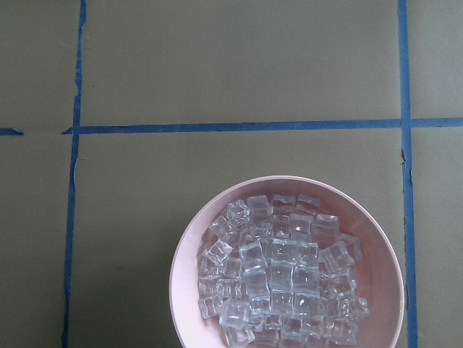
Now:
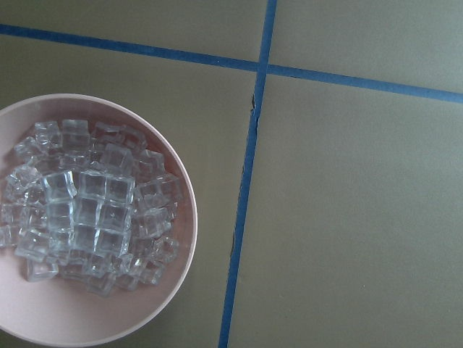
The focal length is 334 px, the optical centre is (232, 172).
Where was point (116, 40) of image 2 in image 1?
[269, 122]
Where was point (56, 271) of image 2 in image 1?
[253, 337]
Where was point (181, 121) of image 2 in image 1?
[337, 183]
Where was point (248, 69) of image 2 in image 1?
[392, 127]
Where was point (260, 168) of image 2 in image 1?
[422, 217]
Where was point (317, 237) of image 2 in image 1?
out of view
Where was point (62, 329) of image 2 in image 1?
out of view
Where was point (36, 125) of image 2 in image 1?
[229, 205]
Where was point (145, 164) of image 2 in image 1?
[325, 228]
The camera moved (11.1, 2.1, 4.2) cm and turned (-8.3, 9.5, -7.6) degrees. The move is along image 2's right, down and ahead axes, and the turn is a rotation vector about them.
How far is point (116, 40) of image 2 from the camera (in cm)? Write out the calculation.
In image 1: (269, 122)
Lens distortion: small
With the camera's turn undone = (269, 122) rotated by (8.3, -9.5, 7.6) degrees = (224, 73)
Disparity in x = 224 - 116 = 108 px
Pixels from centre = 224 - 232 = -8 px
Depth = (focal length · move right - pixels from centre · move ahead) / disparity = (334 · 11.1 - (-8) · 4.2) / 108 = (3707.4 - (-33.6)) / 108 = 3741 / 108 = 34.6 cm
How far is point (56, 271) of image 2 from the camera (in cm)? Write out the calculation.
In image 1: (253, 337)
Lens distortion: small
With the camera's turn undone = (253, 337) rotated by (8.3, -9.5, 7.6) degrees = (180, 279)
Disparity in x = 180 - 56 = 124 px
Pixels from centre = 180 - 232 = -52 px
Depth = (focal length · move right - pixels from centre · move ahead) / disparity = (334 · 11.1 - (-52) · 4.2) / 124 = (3707.4 - (-218.4)) / 124 = 3925.8 / 124 = 31.7 cm
